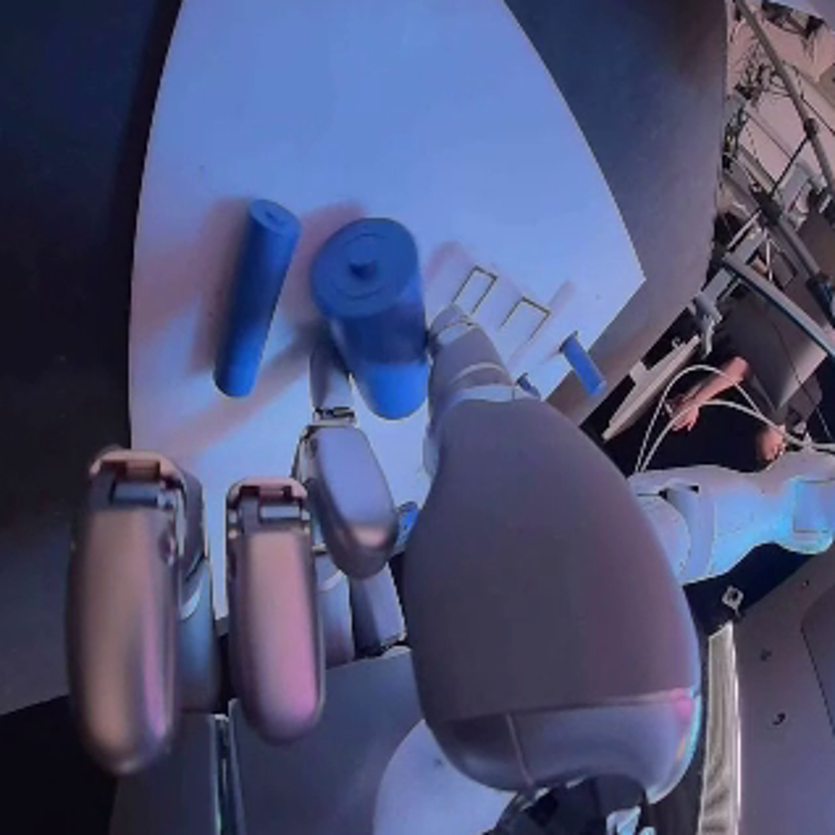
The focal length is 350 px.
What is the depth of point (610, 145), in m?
0.138
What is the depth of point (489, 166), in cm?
11.5
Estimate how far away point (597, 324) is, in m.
0.301
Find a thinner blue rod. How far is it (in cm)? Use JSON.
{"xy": [256, 292], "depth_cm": 8.6}
